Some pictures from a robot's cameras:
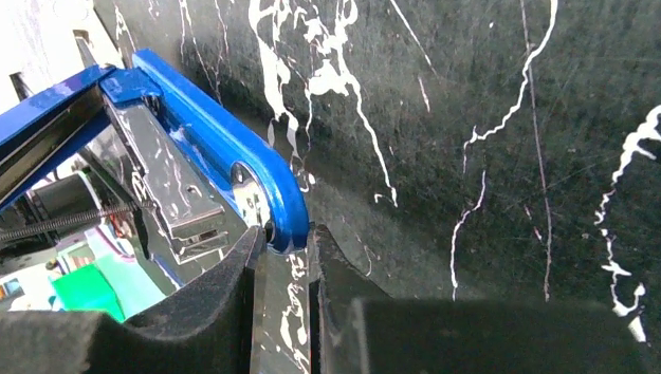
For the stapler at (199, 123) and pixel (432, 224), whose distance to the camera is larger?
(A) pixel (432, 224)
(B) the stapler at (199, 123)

(B)

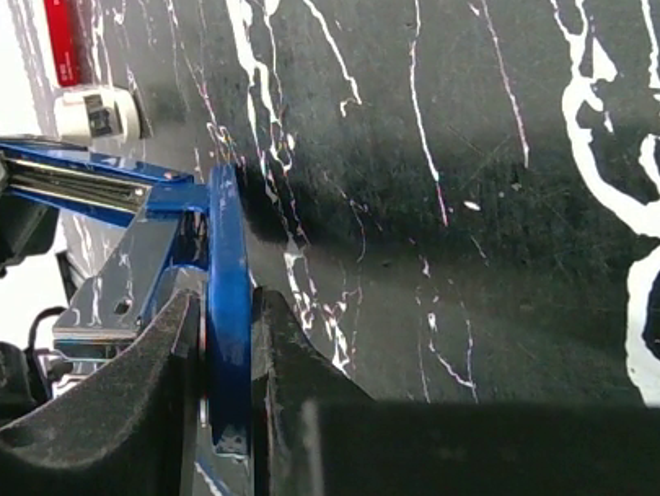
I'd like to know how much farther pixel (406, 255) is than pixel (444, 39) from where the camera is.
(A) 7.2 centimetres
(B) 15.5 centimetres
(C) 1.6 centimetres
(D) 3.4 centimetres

(D)

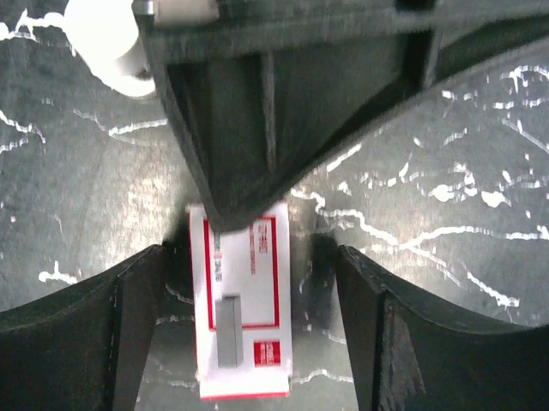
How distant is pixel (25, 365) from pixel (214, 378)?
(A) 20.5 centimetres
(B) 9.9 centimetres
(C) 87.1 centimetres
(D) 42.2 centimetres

(B)

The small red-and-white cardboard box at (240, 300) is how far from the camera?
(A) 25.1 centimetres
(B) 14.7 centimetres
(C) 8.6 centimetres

(B)

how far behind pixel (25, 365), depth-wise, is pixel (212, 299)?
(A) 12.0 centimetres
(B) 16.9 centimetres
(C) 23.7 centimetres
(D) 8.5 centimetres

(D)

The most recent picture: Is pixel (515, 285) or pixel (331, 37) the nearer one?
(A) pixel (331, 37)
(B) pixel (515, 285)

(A)

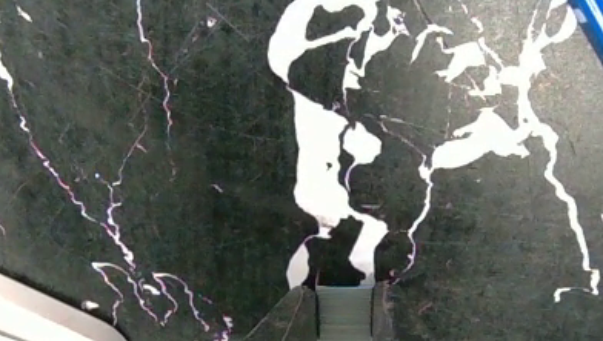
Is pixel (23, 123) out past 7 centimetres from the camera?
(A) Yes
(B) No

(A)

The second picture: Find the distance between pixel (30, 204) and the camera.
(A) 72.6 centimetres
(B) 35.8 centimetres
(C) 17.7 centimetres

(B)

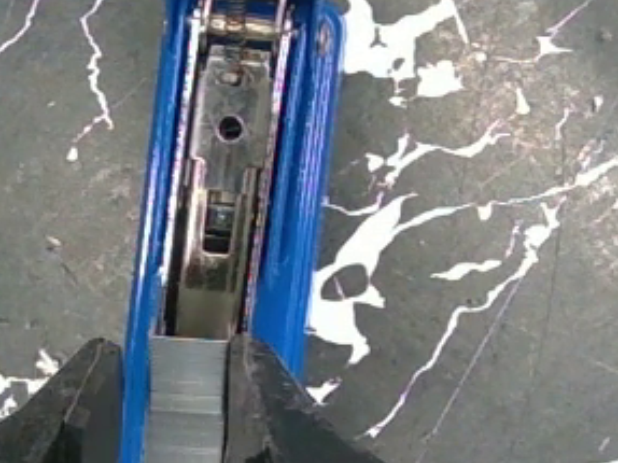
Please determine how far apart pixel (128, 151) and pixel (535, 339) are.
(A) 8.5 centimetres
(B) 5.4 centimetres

(A)

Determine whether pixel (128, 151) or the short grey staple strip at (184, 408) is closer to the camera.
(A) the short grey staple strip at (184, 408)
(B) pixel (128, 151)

(A)

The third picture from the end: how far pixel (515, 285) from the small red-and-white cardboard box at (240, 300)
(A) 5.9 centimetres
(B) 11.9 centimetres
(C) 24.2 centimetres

(B)

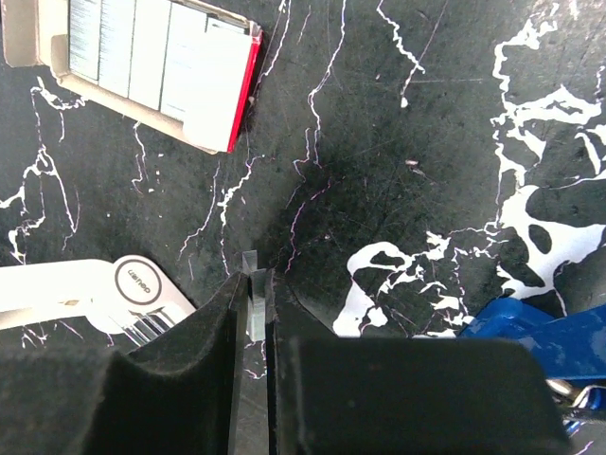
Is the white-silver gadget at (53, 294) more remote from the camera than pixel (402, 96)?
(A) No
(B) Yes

(B)

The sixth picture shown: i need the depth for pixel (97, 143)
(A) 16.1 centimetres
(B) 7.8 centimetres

(A)

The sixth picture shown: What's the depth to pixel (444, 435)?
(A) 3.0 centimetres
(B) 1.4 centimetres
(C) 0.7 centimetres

(A)

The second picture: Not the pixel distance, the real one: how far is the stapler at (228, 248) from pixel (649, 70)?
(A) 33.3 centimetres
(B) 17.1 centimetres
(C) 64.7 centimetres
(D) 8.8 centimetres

(D)

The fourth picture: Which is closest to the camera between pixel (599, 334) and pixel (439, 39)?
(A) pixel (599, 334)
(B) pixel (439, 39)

(B)

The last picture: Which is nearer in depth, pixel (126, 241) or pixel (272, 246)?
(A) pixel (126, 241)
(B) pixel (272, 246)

(B)

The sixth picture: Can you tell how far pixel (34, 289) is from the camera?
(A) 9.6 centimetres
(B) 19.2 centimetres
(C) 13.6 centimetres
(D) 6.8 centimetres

(C)

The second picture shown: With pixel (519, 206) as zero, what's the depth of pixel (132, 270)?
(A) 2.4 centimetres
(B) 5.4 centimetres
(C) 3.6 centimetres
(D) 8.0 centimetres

(D)

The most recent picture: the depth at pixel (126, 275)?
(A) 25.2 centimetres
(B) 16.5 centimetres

(B)

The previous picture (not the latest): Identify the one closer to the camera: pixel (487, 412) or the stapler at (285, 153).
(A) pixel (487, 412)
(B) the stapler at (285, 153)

(B)

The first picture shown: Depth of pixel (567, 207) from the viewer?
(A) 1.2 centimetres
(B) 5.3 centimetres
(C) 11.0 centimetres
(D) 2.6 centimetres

(C)

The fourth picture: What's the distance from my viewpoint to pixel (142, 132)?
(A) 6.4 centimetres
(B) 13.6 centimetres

(B)

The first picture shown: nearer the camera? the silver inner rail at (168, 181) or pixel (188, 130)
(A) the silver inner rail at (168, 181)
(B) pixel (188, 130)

(A)

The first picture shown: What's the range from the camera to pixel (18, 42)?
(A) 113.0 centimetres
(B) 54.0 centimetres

(B)

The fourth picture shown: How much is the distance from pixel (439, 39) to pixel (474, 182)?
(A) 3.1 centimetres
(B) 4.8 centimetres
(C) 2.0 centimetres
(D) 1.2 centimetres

(A)

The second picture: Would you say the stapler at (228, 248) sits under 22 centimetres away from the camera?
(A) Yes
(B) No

(A)

